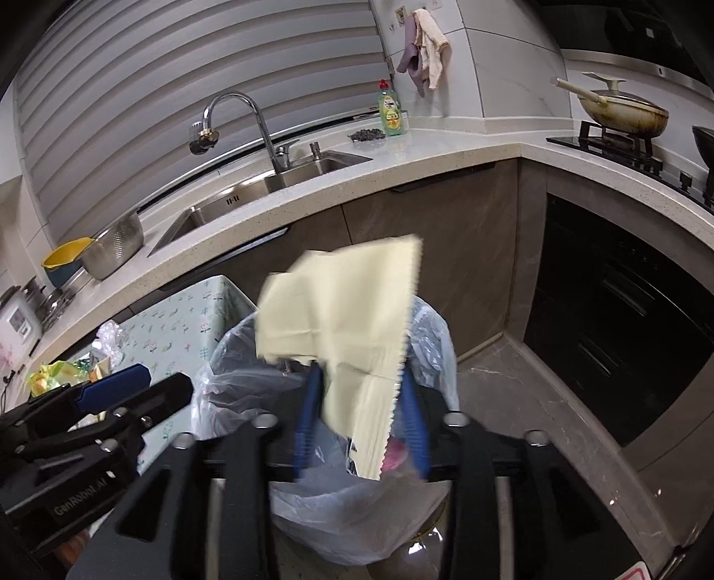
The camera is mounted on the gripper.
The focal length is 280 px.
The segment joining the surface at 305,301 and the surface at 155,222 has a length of 1.080 meters.
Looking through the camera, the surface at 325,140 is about 0.920 meters away.
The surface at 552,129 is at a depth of 0.692 meters.
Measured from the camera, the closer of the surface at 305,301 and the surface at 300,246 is the surface at 305,301.
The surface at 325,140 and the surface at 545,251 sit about 0.852 meters from each other.
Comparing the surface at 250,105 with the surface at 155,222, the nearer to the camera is the surface at 250,105.
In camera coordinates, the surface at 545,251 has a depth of 0.660 meters.
